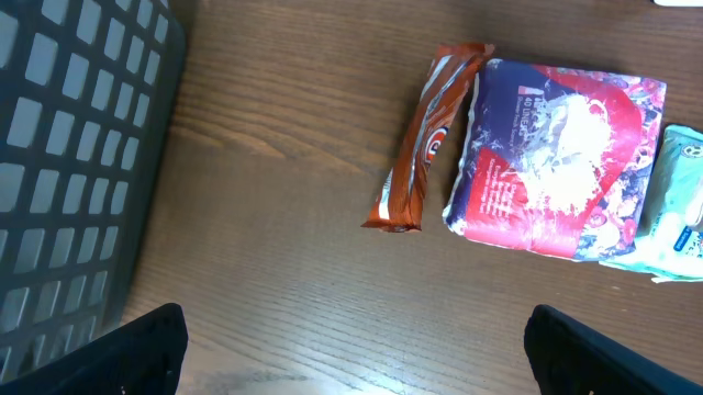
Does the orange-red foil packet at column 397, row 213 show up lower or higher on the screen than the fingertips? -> higher
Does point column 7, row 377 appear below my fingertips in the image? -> yes
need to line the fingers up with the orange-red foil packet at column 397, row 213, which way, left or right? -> right
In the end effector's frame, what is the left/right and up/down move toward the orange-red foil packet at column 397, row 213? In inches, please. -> right by 1.3 and down by 2.2
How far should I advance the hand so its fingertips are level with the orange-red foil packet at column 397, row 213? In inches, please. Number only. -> 6.5
